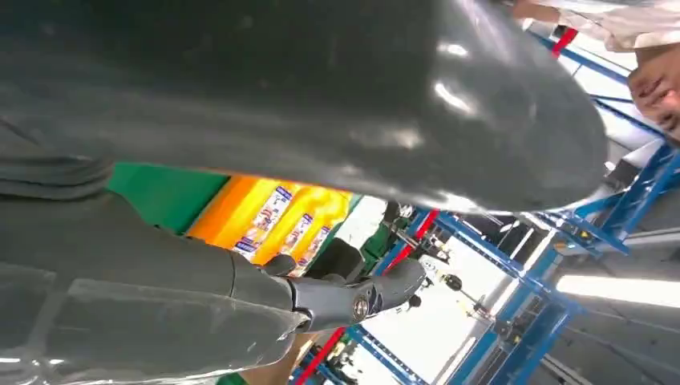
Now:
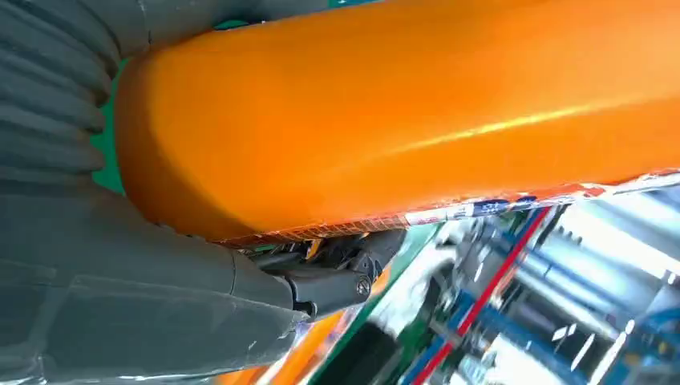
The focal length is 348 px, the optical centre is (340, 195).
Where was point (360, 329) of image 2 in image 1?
[328, 246]
